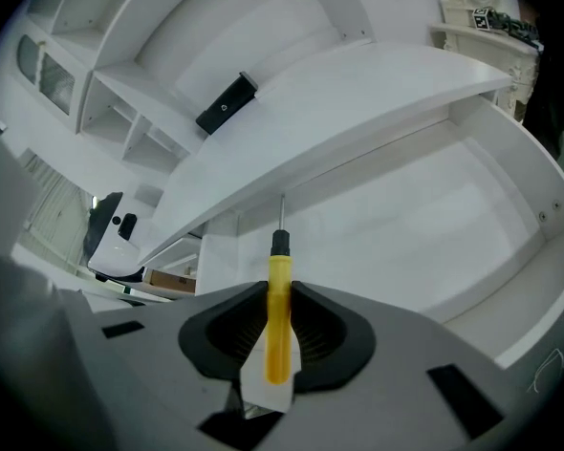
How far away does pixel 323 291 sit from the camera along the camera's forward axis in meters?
0.091

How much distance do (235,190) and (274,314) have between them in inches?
5.02

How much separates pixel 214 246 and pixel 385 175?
1.022ft

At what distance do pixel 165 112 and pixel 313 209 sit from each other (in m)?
0.586

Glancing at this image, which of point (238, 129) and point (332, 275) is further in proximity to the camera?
point (238, 129)

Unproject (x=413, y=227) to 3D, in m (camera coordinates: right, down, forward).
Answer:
(0.166, 0.006, 0.146)

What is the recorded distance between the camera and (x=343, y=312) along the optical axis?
2.60 inches

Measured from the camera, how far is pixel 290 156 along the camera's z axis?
127mm

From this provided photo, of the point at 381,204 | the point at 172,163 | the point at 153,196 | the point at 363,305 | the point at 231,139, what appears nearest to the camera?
the point at 363,305

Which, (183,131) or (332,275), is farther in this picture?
(183,131)

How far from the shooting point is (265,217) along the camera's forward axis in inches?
11.11

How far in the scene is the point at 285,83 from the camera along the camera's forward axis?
0.283m

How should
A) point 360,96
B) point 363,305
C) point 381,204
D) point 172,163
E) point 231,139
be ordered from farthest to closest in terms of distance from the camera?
point 172,163
point 231,139
point 381,204
point 360,96
point 363,305

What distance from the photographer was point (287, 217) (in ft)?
0.835

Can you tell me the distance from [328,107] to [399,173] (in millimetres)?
142

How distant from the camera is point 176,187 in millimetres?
371

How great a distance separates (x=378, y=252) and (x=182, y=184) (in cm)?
45.1

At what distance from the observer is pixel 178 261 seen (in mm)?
340

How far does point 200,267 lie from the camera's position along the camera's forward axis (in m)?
0.220

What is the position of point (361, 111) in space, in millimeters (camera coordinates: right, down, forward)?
(79, -111, 106)

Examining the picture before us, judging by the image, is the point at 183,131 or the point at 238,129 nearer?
the point at 238,129

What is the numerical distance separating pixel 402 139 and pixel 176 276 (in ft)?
2.948

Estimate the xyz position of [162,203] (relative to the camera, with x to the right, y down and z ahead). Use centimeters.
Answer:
(-42.5, -7.4, 42.4)
